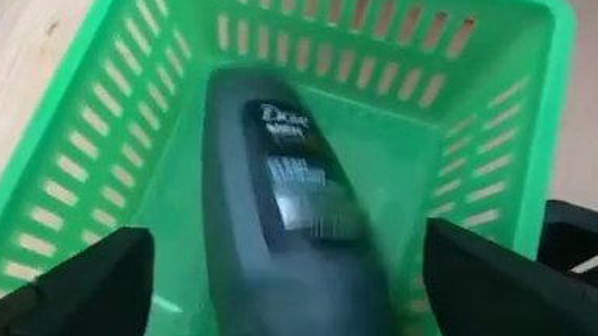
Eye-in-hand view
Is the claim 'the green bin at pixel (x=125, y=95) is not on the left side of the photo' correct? no
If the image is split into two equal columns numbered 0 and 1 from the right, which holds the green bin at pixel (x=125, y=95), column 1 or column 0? column 1
